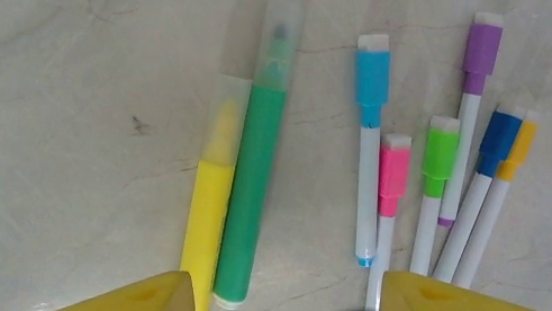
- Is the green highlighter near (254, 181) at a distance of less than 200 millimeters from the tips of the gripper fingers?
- Yep.
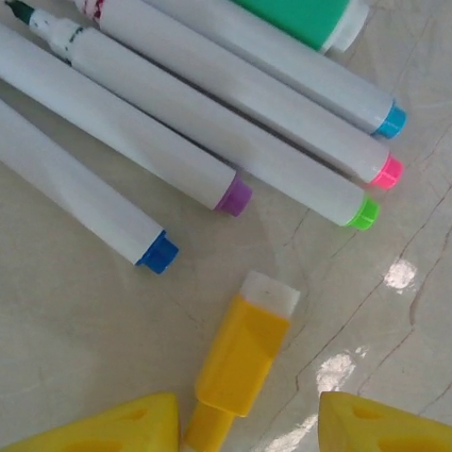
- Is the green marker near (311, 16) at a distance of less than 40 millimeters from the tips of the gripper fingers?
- Nope.
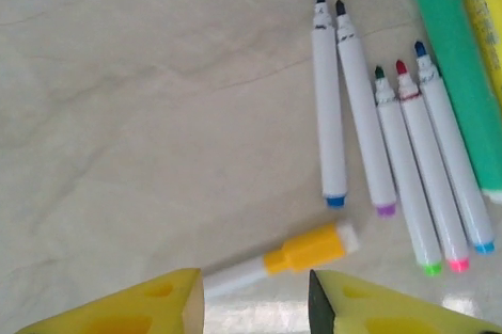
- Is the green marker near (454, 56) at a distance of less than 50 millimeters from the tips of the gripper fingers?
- Nope.
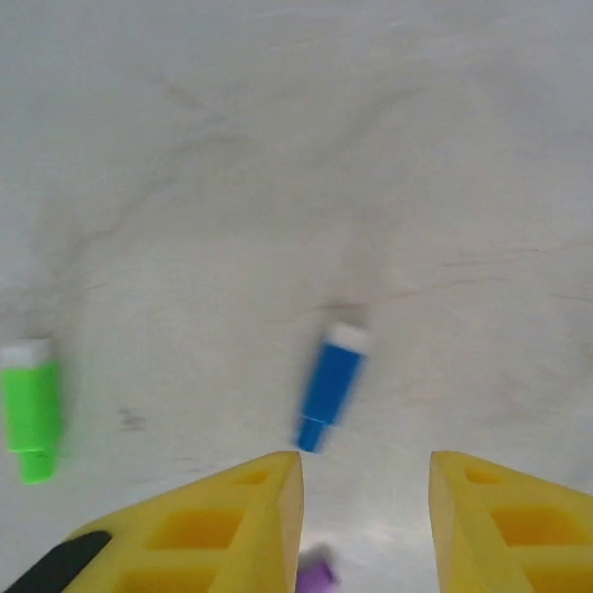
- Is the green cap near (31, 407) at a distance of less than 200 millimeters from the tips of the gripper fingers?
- Yep.
